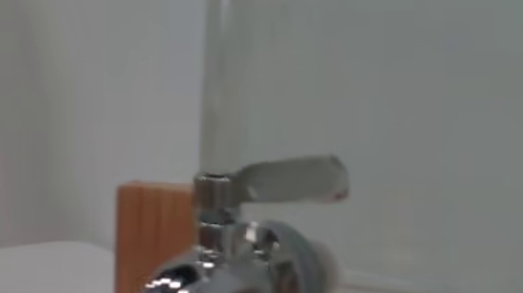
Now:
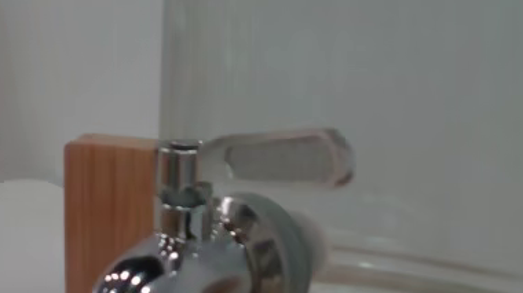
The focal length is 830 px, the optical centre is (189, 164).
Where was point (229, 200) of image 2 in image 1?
[255, 224]
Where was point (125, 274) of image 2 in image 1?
[167, 280]
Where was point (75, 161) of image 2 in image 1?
[125, 201]
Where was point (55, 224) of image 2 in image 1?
[100, 280]
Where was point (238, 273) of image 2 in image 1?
[261, 284]
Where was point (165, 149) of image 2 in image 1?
[203, 177]
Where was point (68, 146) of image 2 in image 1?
[120, 188]
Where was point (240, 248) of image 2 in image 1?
[263, 264]
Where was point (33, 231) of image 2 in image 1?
[80, 285]
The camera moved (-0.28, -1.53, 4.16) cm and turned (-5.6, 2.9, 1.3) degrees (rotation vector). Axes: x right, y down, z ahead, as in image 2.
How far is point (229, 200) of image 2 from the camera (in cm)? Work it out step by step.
Match in image 1: (255, 224)
Lens distortion: small
With the camera's turn undone = (255, 224) rotated by (5.6, -2.9, -1.3) degrees = (213, 142)
Disparity in y = 142 - 200 = -58 px
Pixels from centre = 142 - 164 = -22 px
Depth = (focal length * move down - pixels from centre * move ahead) / disparity = (830 * (-1.53) - (-22) * 4.16) / (-58) = (-1269.9 - (-91.52)) / (-58) = -1178.38 / (-58) = 20.3 cm
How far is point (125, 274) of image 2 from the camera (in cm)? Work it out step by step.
Match in image 1: (167, 280)
Lens distortion: small
With the camera's turn undone = (167, 280) rotated by (5.6, -2.9, -1.3) degrees = (127, 199)
Disparity in y = 199 - 274 = -75 px
Pixels from centre = 199 - 164 = 35 px
Depth = (focal length * move down - pixels from centre * move ahead) / disparity = (830 * (-1.53) - 35 * 4.16) / (-75) = (-1269.9 - 145.6) / (-75) = -1415.5 / (-75) = 18.9 cm
